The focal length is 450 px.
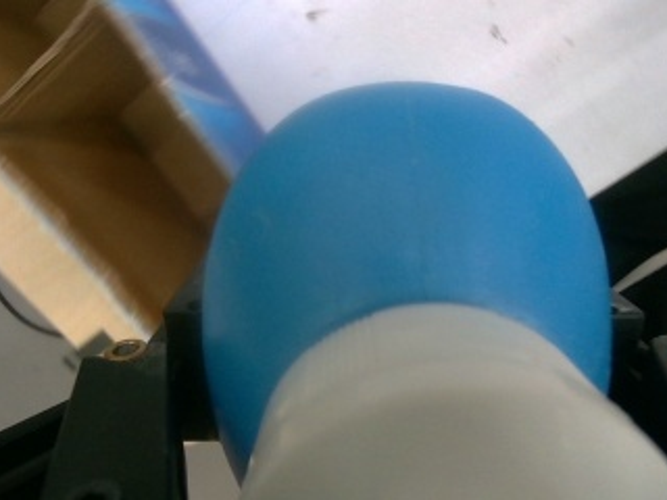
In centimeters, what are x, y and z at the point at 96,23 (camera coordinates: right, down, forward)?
(-11.6, -11.1, 22.0)

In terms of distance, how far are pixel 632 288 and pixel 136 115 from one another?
50.8cm

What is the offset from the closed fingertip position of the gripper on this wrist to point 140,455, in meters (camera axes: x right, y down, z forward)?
(-0.035, 0.020, -0.054)

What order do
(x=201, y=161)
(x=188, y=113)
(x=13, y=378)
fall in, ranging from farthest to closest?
(x=13, y=378)
(x=201, y=161)
(x=188, y=113)

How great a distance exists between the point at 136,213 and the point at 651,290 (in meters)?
0.488

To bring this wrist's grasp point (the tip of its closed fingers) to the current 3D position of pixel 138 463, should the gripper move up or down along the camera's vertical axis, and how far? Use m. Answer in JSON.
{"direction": "down", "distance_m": 0.020}

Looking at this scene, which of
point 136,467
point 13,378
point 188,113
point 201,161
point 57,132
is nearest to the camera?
point 136,467

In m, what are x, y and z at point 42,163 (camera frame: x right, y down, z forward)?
(-0.166, -0.050, 0.257)

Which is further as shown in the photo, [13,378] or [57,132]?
[13,378]

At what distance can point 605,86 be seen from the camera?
14.33 inches

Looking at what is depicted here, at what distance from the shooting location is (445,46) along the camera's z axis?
1.176 feet

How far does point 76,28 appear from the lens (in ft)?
0.709

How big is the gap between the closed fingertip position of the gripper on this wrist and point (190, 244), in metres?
0.276

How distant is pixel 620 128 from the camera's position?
1.225 feet

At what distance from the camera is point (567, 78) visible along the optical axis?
1.191 ft

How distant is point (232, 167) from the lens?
231mm

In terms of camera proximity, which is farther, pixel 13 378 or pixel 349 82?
pixel 13 378

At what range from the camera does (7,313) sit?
1.175 m

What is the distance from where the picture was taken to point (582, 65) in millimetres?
360

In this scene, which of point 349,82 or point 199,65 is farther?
point 349,82

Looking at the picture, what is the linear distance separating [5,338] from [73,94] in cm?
120.9

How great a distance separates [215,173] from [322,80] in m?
0.120

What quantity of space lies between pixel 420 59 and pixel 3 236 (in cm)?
42.1

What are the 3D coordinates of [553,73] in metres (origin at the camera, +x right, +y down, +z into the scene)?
(0.177, -0.142, 0.362)

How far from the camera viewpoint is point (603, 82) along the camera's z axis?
363 mm

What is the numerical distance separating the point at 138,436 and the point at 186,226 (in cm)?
32.7

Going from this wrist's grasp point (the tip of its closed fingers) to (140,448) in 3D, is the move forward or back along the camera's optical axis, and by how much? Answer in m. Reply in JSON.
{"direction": "back", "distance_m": 0.053}
